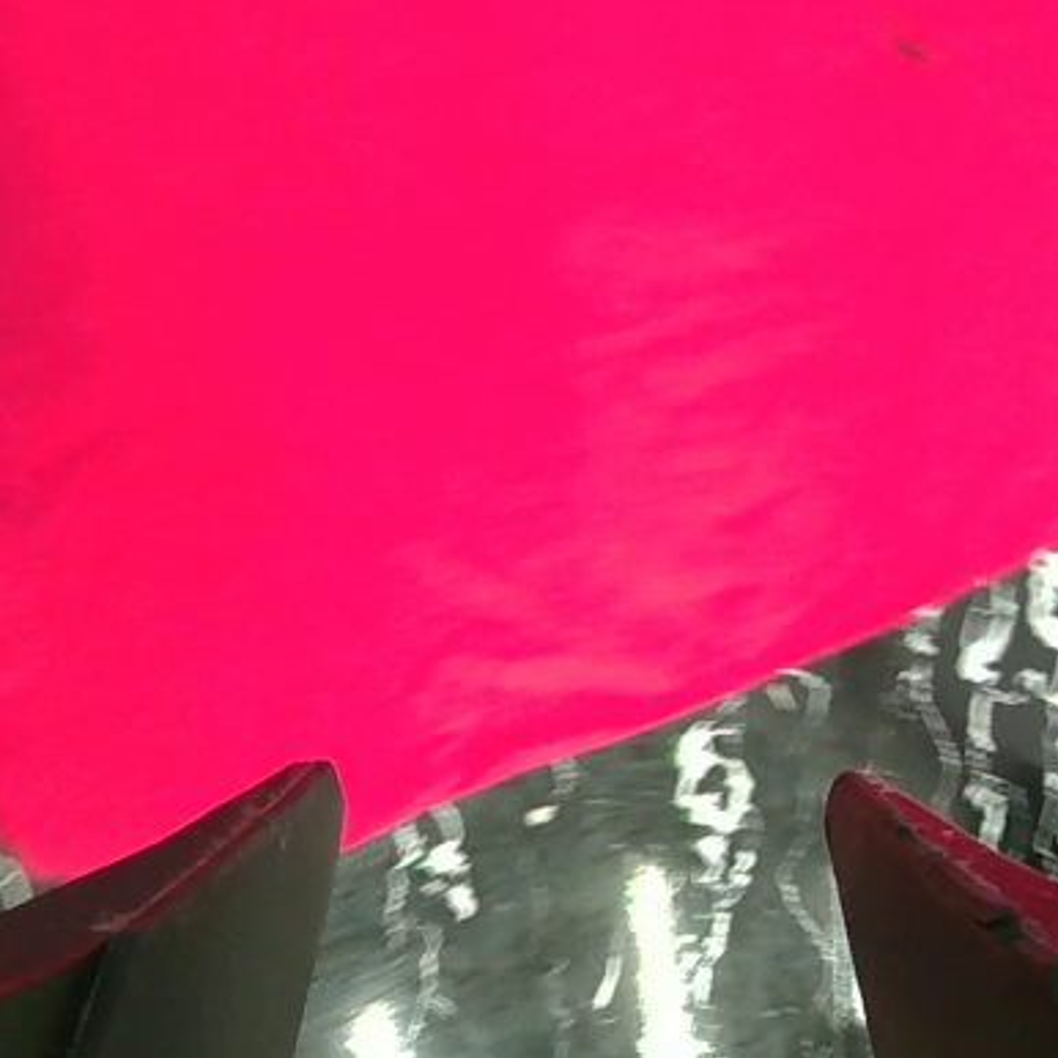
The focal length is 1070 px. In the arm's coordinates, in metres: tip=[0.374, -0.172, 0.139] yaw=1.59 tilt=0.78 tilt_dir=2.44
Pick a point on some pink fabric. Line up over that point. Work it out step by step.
Pink fabric: pixel (412, 387)
Spot straight below the gripper: (294, 602)
Gap right in the picture ~ 0.030 m
Gap up in the picture ~ 0.047 m
Picture right, in the arm's axes = (cos(yaw), sin(yaw)) = (cos(1.59), sin(1.59)) = (-0.019, 1.000)
Picture up, in the arm's axes = (-sin(yaw), cos(yaw)) = (-1.000, -0.019)
Move = gap right * picture right + gap up * picture up = 0.030 * (-0.019, 1.000) + 0.047 * (-1.000, -0.019) = (-0.048, 0.029) m
Goal = tip + move = (0.374, -0.172) + (-0.048, 0.029) = (0.326, -0.143) m
Distance to move = sqrt((-0.048)**2 + 0.029**2) = 0.056 m
Already lined up (within 0.02 m)? 0.056 >= 0.02, so no
